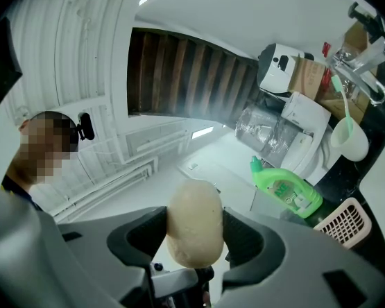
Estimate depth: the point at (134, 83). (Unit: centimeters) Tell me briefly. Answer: From the viewpoint of this photo, the point at (134, 83) is 131.1 cm away.
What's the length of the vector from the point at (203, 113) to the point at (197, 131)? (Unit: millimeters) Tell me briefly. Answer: Between the point at (203, 113) and the point at (197, 131), the distance is 1183 mm.
